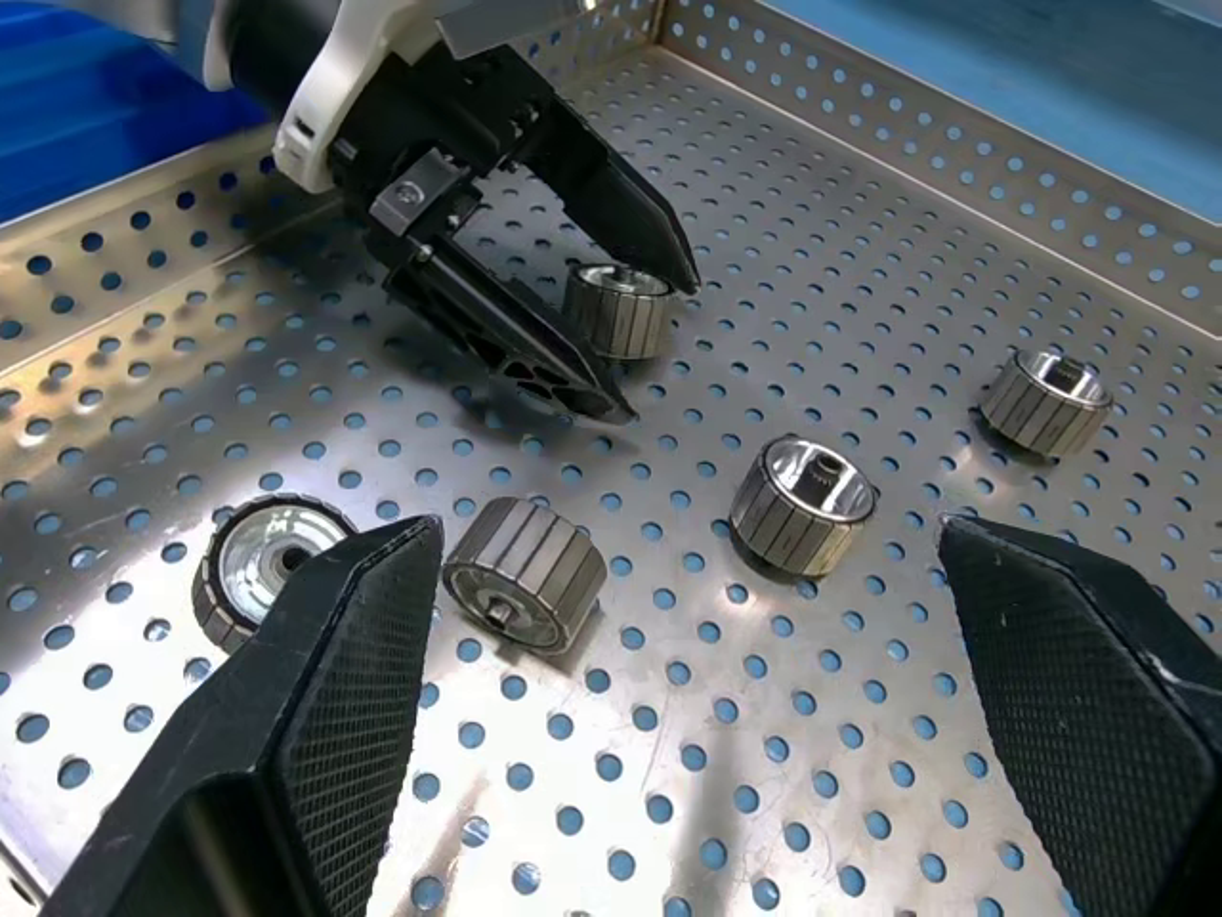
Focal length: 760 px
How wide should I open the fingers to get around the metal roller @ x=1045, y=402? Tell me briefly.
0.036 m
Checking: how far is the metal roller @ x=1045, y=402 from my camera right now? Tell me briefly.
The metal roller @ x=1045, y=402 sits about 0.247 m away.
